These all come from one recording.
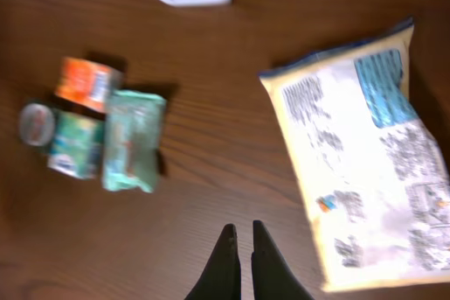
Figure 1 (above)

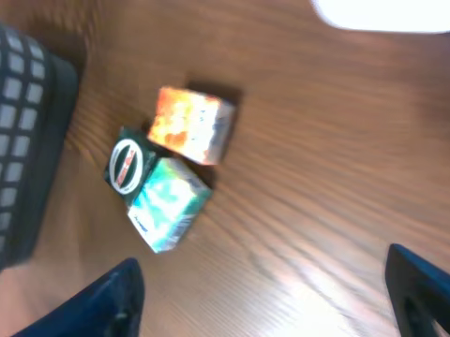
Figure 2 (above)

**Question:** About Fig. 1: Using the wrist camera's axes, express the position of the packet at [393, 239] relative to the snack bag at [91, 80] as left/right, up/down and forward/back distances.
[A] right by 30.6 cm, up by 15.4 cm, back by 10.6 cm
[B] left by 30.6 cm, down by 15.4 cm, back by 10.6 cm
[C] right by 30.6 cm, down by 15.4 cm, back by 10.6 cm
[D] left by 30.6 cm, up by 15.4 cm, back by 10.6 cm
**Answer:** C

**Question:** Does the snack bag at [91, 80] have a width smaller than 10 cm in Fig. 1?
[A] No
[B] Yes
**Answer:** B

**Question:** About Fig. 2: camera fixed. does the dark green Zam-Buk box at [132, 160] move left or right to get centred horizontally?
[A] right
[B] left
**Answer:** A

